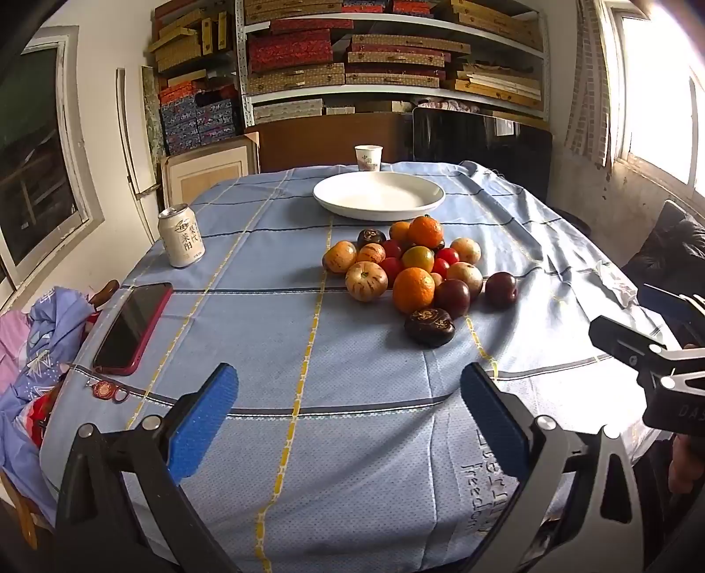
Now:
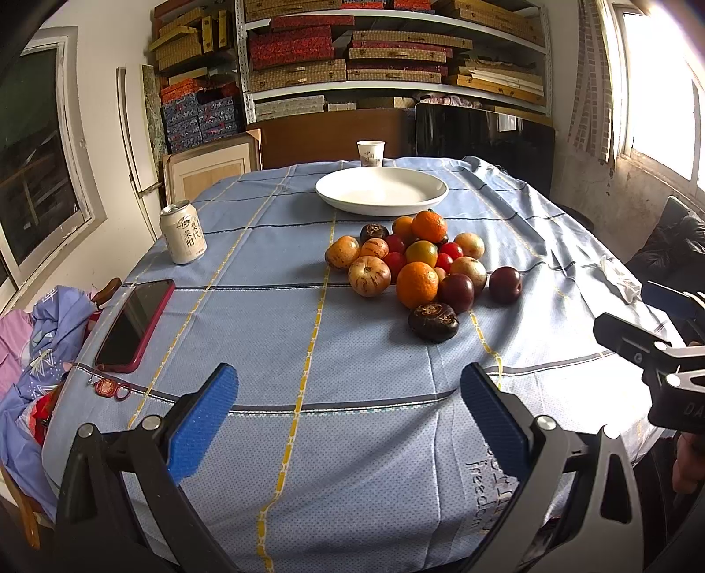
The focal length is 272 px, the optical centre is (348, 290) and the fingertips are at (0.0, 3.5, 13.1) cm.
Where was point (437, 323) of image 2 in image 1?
[433, 327]
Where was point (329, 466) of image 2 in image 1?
[326, 468]
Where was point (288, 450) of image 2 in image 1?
[286, 453]
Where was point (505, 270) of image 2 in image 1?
[501, 275]
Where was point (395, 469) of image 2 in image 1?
[391, 472]
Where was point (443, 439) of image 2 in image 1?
[438, 442]
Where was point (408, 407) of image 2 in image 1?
[404, 411]
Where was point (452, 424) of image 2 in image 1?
[447, 427]
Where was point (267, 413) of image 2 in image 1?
[264, 417]
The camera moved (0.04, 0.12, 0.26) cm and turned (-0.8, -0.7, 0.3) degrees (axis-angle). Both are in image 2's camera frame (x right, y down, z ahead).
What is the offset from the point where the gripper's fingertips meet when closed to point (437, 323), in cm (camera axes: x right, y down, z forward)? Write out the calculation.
In image 1: (433, 327)
Lens distortion: small
Corrected for the turn = (433, 327) rotated by (0.8, 0.7, -0.3) degrees = (437, 323)
Shift in x = 437 - 437 = 0 px, too small to triangulate
Estimated depth ~ 22.6 cm
Right of the camera ~ 7.7 cm
Down from the camera ~ 2.8 cm
Offset = (right, down, depth) - fingertips = (7.7, 2.8, 22.6) - (0.0, 3.5, 13.1) = (7.7, -0.7, 9.5) cm
Between the fingers? no
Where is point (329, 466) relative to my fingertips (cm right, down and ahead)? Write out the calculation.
In image 1: (326, 468)
Lens distortion: too large to triangulate
Estimated depth ~ 14.6 cm
Right of the camera ~ -1.2 cm
Down from the camera ~ 11.1 cm
Offset = (right, down, depth) - fingertips = (-1.2, 11.1, 14.6) - (0.0, 3.5, 13.1) = (-1.2, 7.6, 1.5) cm
Between the fingers? no
